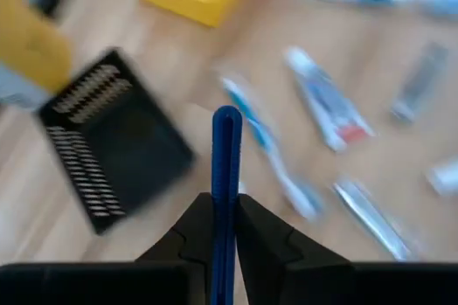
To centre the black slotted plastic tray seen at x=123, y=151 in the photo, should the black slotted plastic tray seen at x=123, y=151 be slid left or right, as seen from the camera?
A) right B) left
A
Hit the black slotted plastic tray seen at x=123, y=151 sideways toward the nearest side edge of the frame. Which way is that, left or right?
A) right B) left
B
